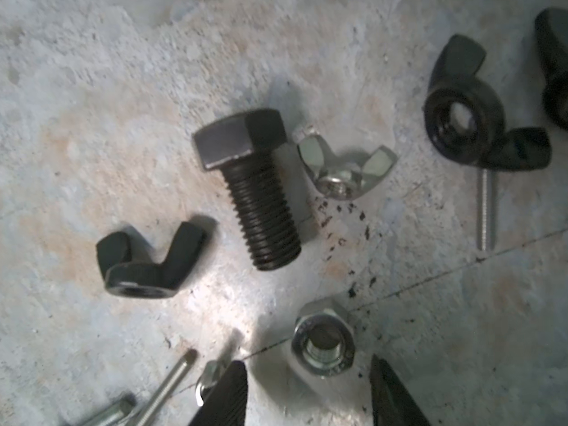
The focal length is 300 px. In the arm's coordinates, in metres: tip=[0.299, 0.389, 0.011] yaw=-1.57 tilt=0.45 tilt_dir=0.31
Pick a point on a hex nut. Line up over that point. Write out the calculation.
Hex nut: at (321, 342)
Where the gripper would land: (300, 371)
Error right in the picture ≈ 0.007 m
Error up in the picture ≈ 0.012 m
Picture right, in the arm's axes = (cos(yaw), sin(yaw)) = (cos(-1.57), sin(-1.57)) = (0.001, -1.000)
Picture up, in the arm's axes = (-sin(yaw), cos(yaw)) = (1.000, 0.001)
Move = error right × picture right + error up × picture up = 0.007 × (0.001, -1.000) + 0.012 × (1.000, 0.001) = (0.012, -0.007) m
Target = tip + move = (0.299, 0.389) + (0.012, -0.007) = (0.311, 0.382) m
Distance to move = √(0.012² + (-0.007)²) = 0.014 m
Already lined up (within 0.02 m)? 0.014 < 0.02, so yes
